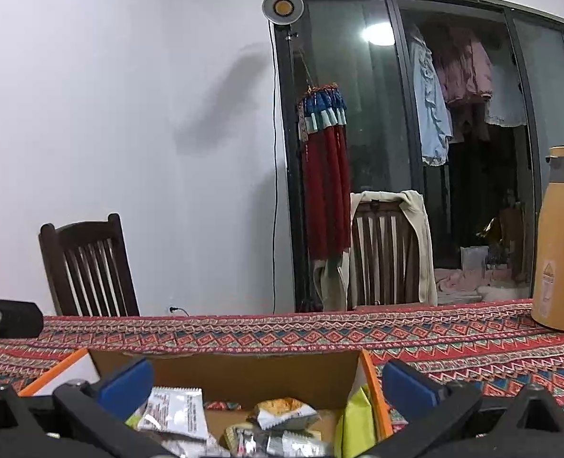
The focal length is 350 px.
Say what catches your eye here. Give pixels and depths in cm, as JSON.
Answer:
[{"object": "pastry", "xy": [284, 411], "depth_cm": 28.8}]

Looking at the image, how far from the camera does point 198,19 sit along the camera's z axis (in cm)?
188.9

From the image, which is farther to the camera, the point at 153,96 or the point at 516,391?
the point at 153,96

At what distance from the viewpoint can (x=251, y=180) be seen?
1958 millimetres

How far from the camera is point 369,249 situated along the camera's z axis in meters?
1.611

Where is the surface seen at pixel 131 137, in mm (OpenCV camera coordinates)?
(-643, -414, 1412)

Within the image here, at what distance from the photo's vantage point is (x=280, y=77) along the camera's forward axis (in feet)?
6.182

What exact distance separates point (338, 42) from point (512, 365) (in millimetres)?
2125

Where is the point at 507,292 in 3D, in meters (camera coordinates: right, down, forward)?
(2.049, 0.497, 2.694)

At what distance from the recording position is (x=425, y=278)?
1.575m

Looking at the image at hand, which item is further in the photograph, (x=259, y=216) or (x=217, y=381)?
(x=259, y=216)

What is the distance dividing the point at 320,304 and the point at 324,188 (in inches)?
22.71

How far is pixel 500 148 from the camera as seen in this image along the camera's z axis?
324.1 centimetres

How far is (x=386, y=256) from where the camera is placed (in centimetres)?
160.7

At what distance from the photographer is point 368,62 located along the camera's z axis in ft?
6.569

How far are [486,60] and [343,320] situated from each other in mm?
2679

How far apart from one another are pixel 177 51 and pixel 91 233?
4.539ft

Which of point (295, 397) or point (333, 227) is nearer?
point (295, 397)
